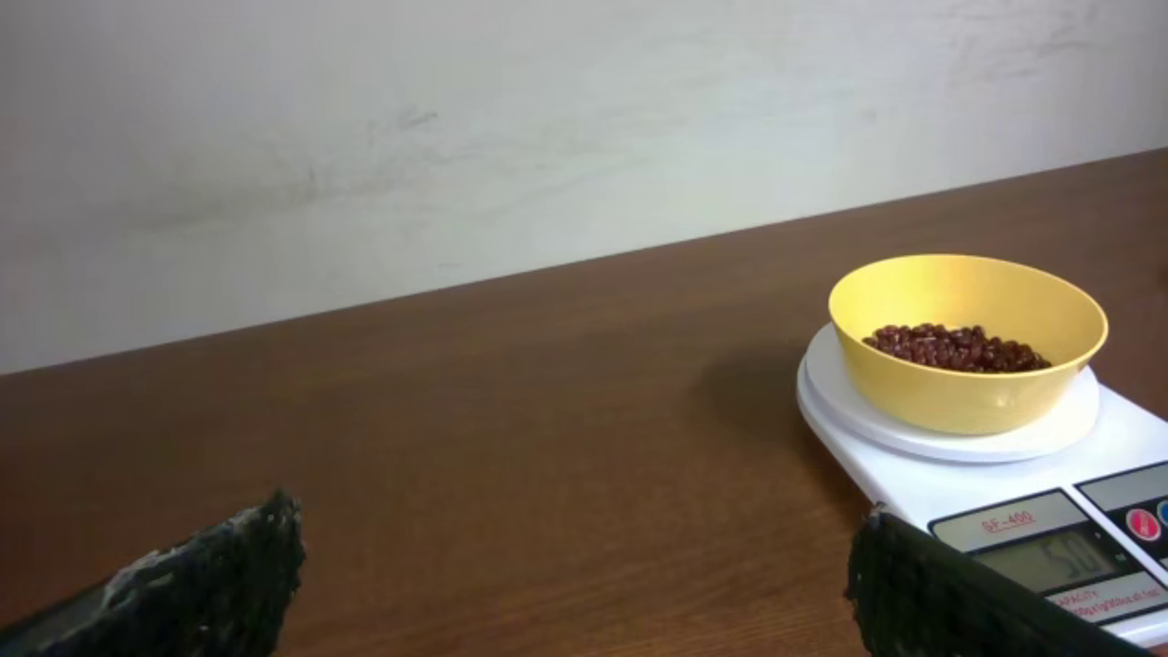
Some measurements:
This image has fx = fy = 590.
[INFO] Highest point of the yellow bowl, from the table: 80 mm
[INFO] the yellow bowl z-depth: 319 mm
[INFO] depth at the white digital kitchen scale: 264 mm
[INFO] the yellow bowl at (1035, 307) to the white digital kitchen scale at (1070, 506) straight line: 110 mm
